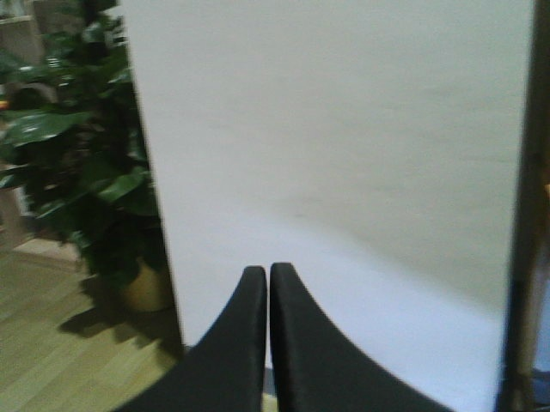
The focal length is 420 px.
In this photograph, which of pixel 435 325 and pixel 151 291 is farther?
pixel 151 291

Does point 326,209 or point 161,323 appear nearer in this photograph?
point 326,209

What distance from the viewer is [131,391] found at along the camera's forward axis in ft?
4.639

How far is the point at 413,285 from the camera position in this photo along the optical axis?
1033 mm

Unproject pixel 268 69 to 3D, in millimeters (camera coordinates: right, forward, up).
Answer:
(6, 979, 271)

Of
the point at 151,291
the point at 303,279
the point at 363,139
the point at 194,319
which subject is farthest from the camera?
the point at 151,291

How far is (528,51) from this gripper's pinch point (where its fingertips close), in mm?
838

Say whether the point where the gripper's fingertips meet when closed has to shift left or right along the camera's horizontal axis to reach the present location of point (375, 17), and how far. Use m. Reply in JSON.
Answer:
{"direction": "right", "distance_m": 0.217}

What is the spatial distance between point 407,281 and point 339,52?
56.0cm

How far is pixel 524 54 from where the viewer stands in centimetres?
77.0

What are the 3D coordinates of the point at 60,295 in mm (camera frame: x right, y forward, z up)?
(-954, 2000, -501)

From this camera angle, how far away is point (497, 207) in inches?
34.90

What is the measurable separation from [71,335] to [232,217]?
1.009 metres

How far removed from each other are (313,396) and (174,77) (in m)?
1.101

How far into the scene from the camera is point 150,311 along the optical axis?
5.901ft

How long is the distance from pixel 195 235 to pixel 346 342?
1205 mm

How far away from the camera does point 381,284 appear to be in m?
1.069

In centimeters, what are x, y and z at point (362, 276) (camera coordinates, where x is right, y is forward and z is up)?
(24.3, 108.3, -22.5)

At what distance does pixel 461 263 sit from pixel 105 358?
1.278 metres

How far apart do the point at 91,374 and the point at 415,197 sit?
1258 millimetres

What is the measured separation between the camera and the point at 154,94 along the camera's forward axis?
44.65 inches

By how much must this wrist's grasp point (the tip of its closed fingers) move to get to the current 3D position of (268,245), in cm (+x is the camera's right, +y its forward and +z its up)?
(0.7, 104.5, -12.8)

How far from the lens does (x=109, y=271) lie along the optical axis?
5.171 feet

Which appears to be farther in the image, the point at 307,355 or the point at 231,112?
the point at 231,112

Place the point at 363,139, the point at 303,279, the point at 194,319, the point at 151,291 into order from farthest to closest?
the point at 151,291 → the point at 194,319 → the point at 303,279 → the point at 363,139

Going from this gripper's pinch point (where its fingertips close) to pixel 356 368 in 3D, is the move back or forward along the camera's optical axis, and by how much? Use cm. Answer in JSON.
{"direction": "back", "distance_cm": 5.0}

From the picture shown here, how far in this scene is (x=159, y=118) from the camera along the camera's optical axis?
115.5cm
